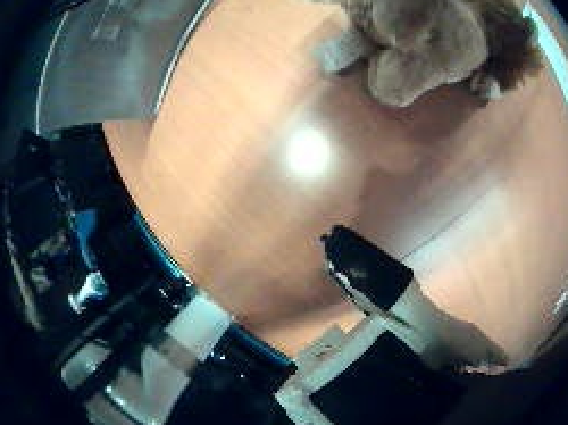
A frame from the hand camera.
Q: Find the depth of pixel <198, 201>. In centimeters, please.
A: 19.5cm
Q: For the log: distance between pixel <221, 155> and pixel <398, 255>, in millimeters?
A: 194mm
